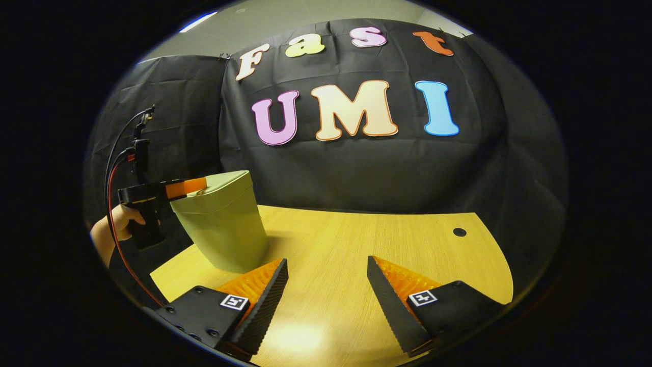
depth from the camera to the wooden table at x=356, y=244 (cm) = 45.6
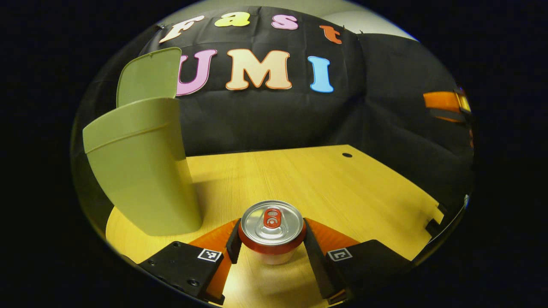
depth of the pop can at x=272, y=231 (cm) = 10.4
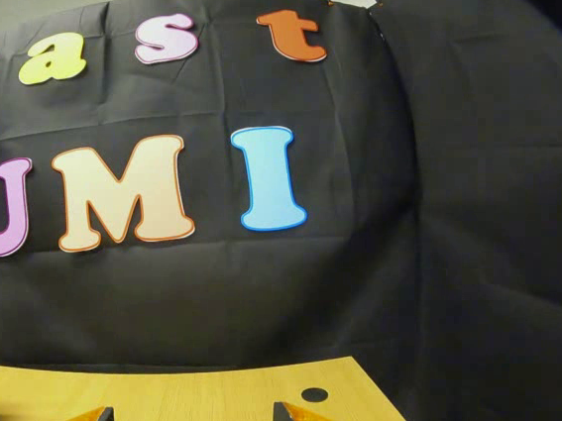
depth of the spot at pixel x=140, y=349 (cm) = 67.4
